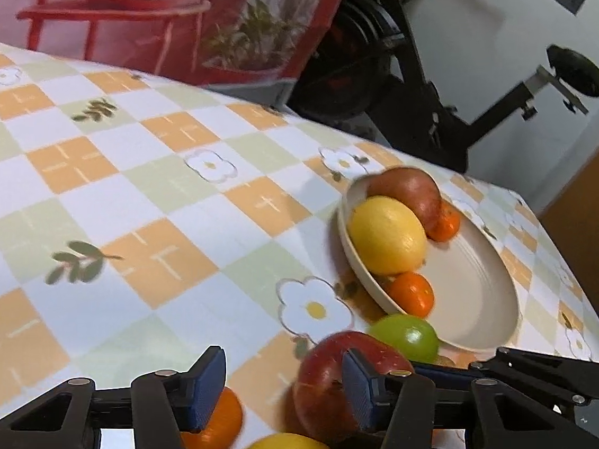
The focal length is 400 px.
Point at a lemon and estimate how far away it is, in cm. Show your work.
Position in the image: (389, 238)
Opposite edges: (369, 198), (405, 271)
Size in the image = sqrt((405 - 369)**2 + (271 - 198)**2) = 81 px
Actual size ~ 5.8 cm
Depth = focal length * actual size / size in the image = 400 * 5.8 / 81 = 28.6 cm
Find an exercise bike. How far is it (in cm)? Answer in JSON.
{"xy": [348, 80], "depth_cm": 126.2}
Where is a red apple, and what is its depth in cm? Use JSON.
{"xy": [321, 405], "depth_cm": 16.9}
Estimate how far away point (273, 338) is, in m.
0.236
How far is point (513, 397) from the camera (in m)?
0.082
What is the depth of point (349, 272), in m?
0.300
